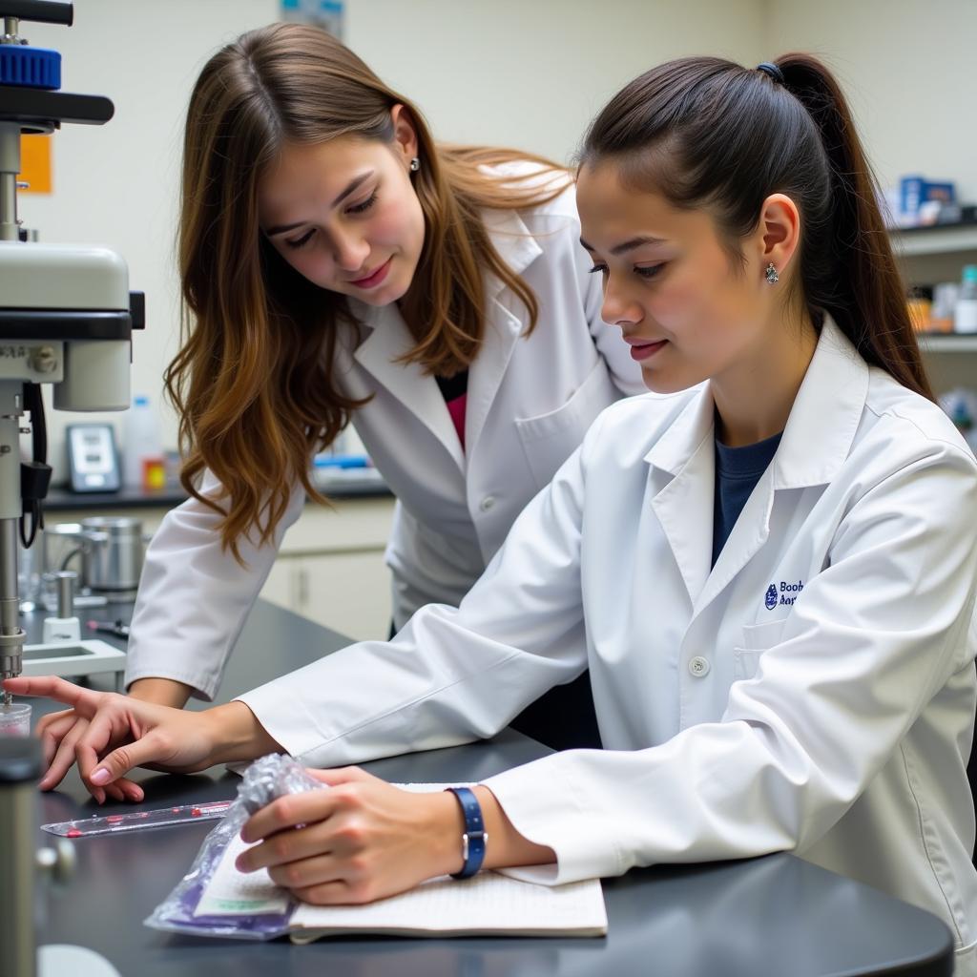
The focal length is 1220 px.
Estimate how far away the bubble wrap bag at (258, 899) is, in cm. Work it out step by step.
Endpoints: (295, 760), (179, 934)
Physical span ≈ 16.1 cm
Span in pixels = √((295 − 179)² + (934 − 760)²) = 209 px
Distance from the camera = focal length × physical span / span in pixels = 1220 × 16.1 / 209 = 94.0 cm
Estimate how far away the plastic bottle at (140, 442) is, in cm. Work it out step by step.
Endpoints: (142, 396), (142, 489)
Physical span ≈ 27.9 cm
Span in pixels = 489 − 396 = 93 px
Distance from the camera = focal length × physical span / span in pixels = 1220 × 27.9 / 93 = 366.0 cm
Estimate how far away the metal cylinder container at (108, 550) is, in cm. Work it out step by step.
Endpoints: (112, 517), (112, 592)
Physical span ≈ 14.1 cm
Span in pixels = 592 − 517 = 75 px
Distance from the camera = focal length × physical span / span in pixels = 1220 × 14.1 / 75 = 229.4 cm
